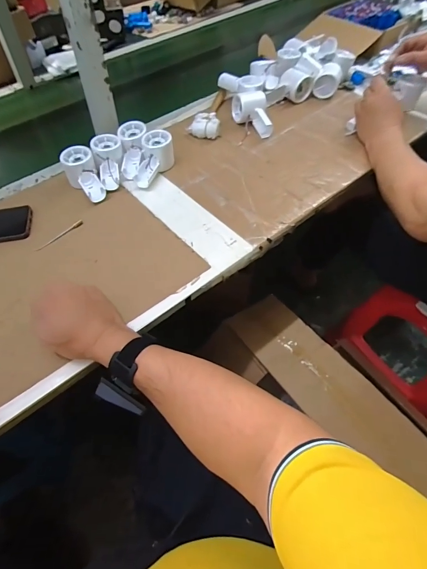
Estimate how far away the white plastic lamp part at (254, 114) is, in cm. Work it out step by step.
Edge pixels: (260, 90), (261, 138)
Real span ≈ 10.4 cm
Span in pixels = √((261 - 260)² + (138 - 90)²) = 48 px
Focal length ≈ 320 px
Distance = focal length × real span / span in pixels = 320 × 10.4 / 48 = 69.3 cm
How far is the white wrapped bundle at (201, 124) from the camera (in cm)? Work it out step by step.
Edge pixels: (187, 127), (219, 127)
Real span ≈ 7.0 cm
Span in pixels = 219 - 187 = 32 px
Distance = focal length × real span / span in pixels = 320 × 7.0 / 32 = 70.0 cm
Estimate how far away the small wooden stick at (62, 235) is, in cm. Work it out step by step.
Edge pixels: (37, 250), (82, 221)
Real span ≈ 9.3 cm
Span in pixels = √((82 - 37)² + (250 - 221)²) = 54 px
Distance = focal length × real span / span in pixels = 320 × 9.3 / 54 = 55.1 cm
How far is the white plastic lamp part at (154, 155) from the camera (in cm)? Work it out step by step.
Edge pixels: (157, 129), (146, 189)
Real span ≈ 11.7 cm
Span in pixels = √((157 - 146)² + (189 - 129)²) = 61 px
Distance = focal length × real span / span in pixels = 320 × 11.7 / 61 = 61.4 cm
